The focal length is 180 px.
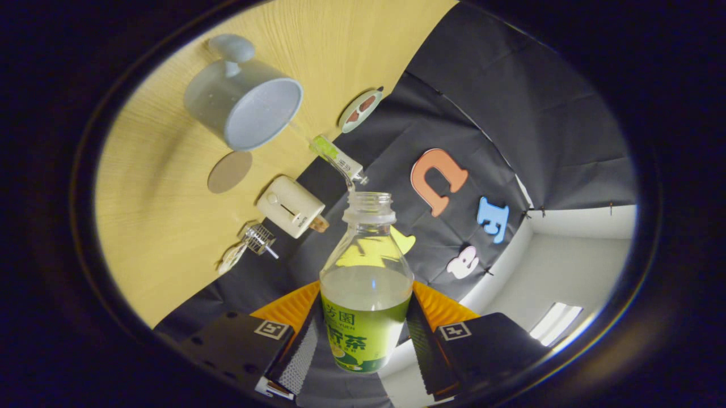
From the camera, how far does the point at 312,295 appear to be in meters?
0.101

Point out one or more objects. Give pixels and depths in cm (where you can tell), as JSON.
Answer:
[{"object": "round patterned disc", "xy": [360, 109]}, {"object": "green-and-white tube", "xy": [337, 158], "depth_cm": 50.3}, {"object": "small metal whisk", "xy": [249, 245]}, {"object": "green-labelled bottle", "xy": [366, 300], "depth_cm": 8.5}, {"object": "cream box", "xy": [290, 205], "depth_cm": 46.5}, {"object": "round brown coaster", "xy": [230, 171]}]

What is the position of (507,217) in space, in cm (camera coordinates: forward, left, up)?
(102.9, -99.9, -7.7)

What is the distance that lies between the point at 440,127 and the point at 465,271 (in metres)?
1.022

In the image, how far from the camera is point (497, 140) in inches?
31.42

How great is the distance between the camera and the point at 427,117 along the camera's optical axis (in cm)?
76.6

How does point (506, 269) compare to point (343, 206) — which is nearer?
point (343, 206)

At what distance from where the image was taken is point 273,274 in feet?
2.489

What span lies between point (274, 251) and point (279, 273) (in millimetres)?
143

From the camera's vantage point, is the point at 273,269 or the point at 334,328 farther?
the point at 273,269

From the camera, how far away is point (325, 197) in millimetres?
761

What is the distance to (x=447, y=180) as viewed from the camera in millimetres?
868

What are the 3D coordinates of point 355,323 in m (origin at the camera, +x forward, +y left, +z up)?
(0.085, 0.007, -0.076)

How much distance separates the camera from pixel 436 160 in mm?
829

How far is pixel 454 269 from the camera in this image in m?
0.991

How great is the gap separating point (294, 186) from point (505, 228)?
1.352 m

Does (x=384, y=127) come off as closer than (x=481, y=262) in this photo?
Yes

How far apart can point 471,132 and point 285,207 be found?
3.288 ft
